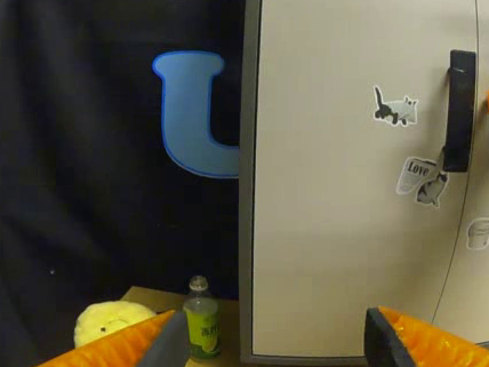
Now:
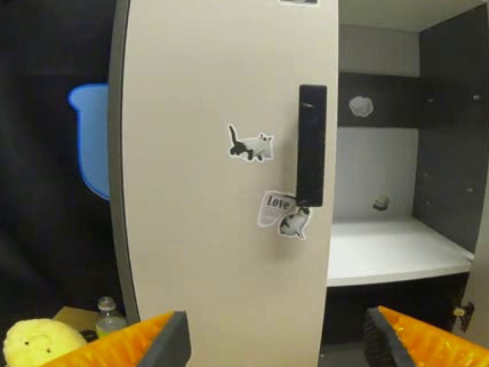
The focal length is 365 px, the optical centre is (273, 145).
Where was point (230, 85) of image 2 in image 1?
[376, 46]
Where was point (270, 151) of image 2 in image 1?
[414, 115]
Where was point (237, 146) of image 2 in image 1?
[382, 109]
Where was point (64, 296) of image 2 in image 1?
[134, 275]
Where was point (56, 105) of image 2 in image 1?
[138, 74]
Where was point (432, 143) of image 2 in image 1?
out of view
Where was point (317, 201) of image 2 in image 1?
[463, 167]
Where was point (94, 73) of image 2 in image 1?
[183, 39]
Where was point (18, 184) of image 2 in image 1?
[92, 157]
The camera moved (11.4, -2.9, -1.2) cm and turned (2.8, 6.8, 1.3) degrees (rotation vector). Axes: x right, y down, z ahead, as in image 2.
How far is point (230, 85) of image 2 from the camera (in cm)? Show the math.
Same point in image 1: (376, 46)
Lens distortion: too large to triangulate
Estimated depth ≈ 41.0 cm
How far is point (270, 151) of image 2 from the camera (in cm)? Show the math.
Same point in image 1: (414, 115)
Lens distortion: too large to triangulate
Estimated depth ≈ 42.2 cm
